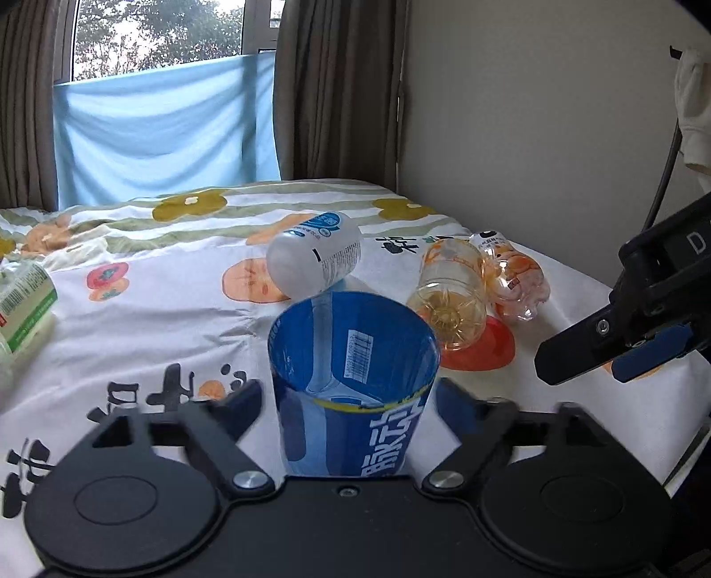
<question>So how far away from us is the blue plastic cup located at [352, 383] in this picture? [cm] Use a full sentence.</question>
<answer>The distance from the camera to the blue plastic cup located at [352, 383] is 17.0 centimeters.</answer>
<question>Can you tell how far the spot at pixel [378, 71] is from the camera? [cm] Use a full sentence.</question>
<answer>The spot at pixel [378, 71] is at a depth of 119.9 centimeters.</answer>
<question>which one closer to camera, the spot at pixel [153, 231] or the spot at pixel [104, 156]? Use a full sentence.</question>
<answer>Of the spot at pixel [153, 231] and the spot at pixel [104, 156], the one in front from the camera's view is the spot at pixel [153, 231].</answer>
